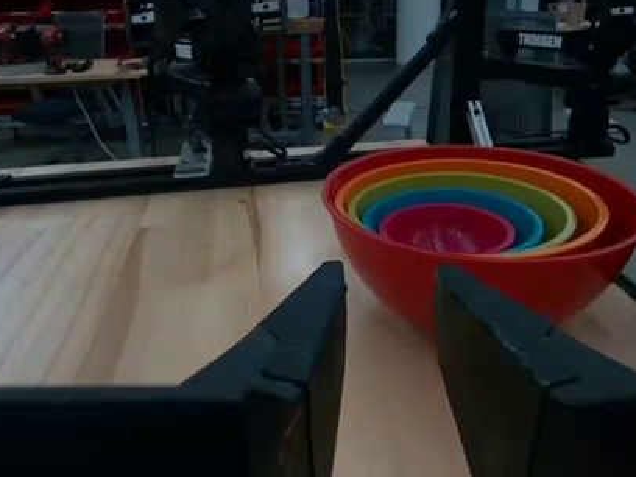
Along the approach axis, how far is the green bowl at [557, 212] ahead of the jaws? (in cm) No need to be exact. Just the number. 30
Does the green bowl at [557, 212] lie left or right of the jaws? right
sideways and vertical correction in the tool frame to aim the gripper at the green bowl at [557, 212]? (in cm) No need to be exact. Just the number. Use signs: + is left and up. -16, -10
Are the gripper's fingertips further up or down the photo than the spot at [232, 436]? up
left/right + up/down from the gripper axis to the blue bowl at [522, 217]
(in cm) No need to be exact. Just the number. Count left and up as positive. -14, -11
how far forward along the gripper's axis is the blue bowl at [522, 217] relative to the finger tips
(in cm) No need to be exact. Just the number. 32
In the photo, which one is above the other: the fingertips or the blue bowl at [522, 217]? the blue bowl at [522, 217]
